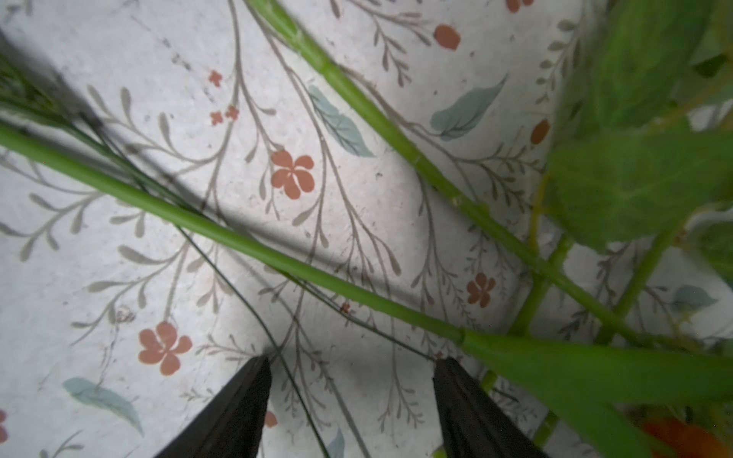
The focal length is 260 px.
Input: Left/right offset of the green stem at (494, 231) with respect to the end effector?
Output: 51 millimeters right
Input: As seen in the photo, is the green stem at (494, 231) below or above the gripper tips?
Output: above
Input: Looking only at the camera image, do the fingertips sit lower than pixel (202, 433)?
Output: no
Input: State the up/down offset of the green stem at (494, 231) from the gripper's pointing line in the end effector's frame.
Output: 43 millimeters up
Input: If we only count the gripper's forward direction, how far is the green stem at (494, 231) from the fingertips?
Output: 21 millimeters
